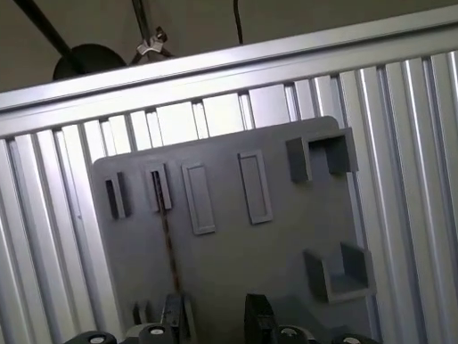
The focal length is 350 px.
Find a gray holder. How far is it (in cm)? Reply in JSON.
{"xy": [341, 276], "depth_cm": 29.1}
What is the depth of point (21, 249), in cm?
29.7
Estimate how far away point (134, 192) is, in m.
0.29
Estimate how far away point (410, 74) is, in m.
0.29
